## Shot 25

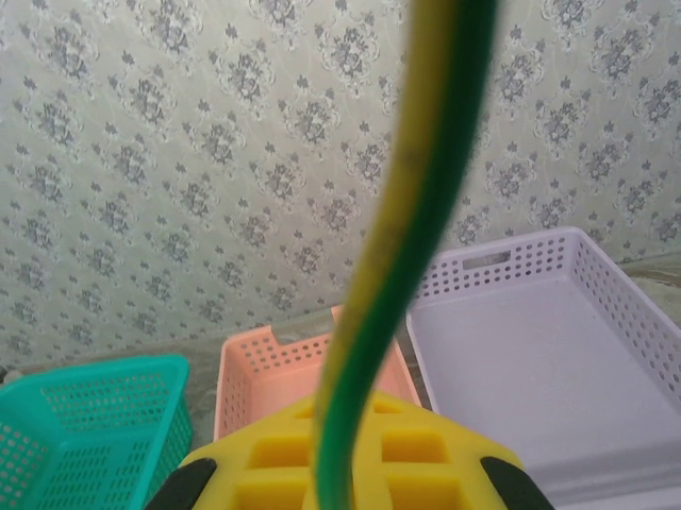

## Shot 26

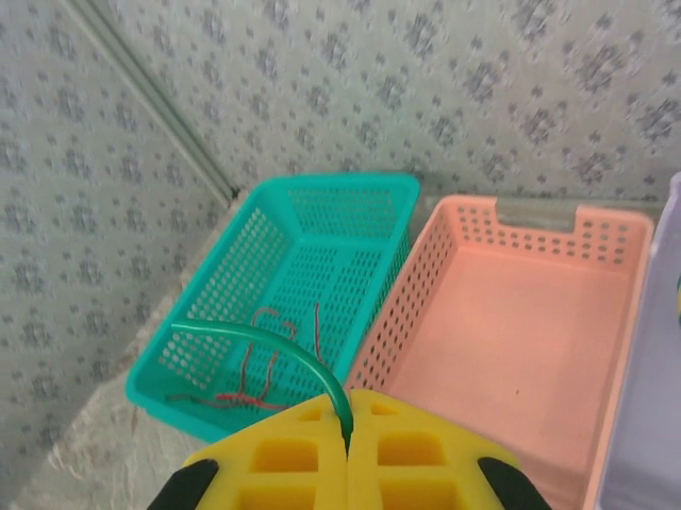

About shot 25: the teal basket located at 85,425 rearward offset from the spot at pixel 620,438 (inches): 5.3
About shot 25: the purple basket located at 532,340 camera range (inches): 20.7
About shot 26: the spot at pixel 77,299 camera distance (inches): 26.0
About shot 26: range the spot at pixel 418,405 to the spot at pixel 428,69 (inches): 15.0
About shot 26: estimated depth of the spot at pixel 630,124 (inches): 17.4
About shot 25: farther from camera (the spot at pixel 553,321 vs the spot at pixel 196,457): spot at pixel 553,321
